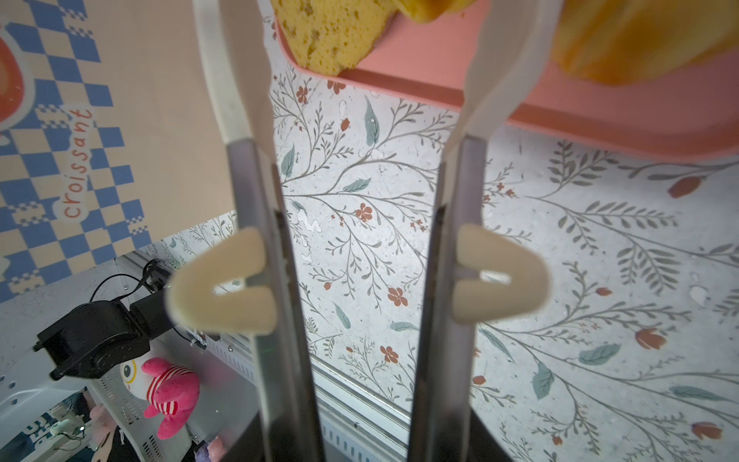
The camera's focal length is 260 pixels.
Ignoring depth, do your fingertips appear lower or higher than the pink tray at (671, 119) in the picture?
The fingertips are lower in the picture.
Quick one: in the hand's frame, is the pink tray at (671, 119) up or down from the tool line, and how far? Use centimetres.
Go 7.5 cm up.
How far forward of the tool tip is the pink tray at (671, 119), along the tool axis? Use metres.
Approximately 0.059 m.
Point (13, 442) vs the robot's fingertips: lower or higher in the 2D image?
In the 2D image, point (13, 442) appears lower than the robot's fingertips.
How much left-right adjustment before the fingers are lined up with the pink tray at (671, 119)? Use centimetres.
Close to 13.7 cm to the right.
